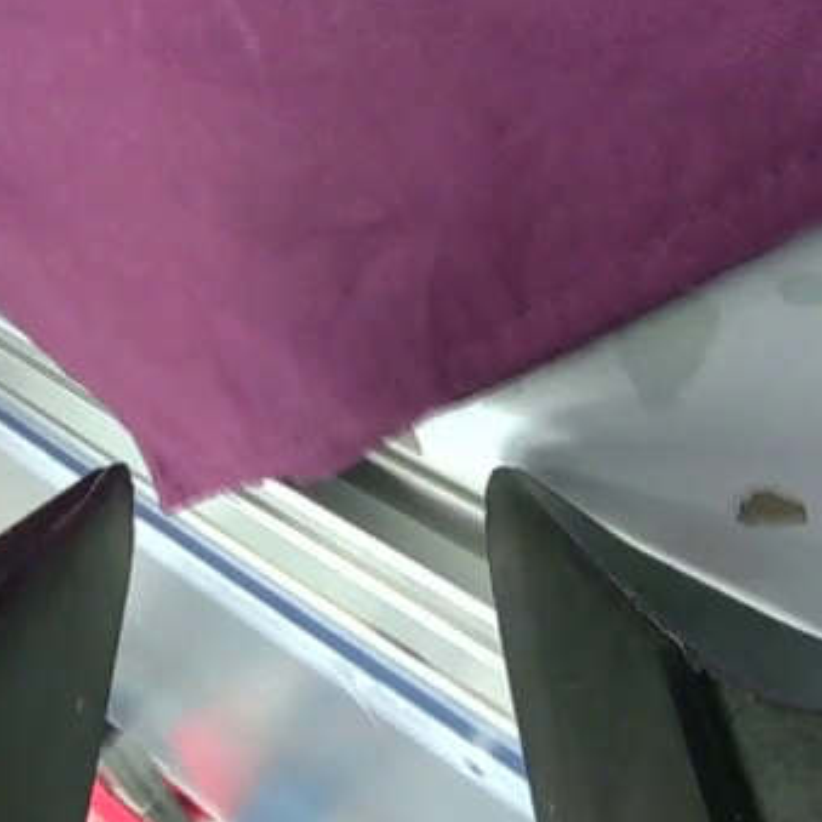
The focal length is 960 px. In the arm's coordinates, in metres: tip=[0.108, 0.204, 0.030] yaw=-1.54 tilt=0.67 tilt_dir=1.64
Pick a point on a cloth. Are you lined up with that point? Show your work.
Cloth: at (323, 93)
Where the gripper would land, going straight down: (363, 430)
Error right in the picture ~ -0.010 m
Error up in the picture ~ 0.060 m
Picture right, in the arm's axes = (cos(yaw), sin(yaw)) = (cos(-1.54), sin(-1.54)) = (0.031, -1.000)
Picture up, in the arm's axes = (-sin(yaw), cos(yaw)) = (1.000, 0.031)
Move = error right * picture right + error up * picture up = -0.010 * (0.031, -1.000) + 0.060 * (1.000, 0.031) = (0.060, 0.012) m
Goal = tip + move = (0.108, 0.204) + (0.060, 0.012) = (0.168, 0.216) m
Length of the move = sqrt(0.060**2 + 0.012**2) = 0.061 m
Lined up (within 0.02 m)? 0.061 >= 0.02, so no
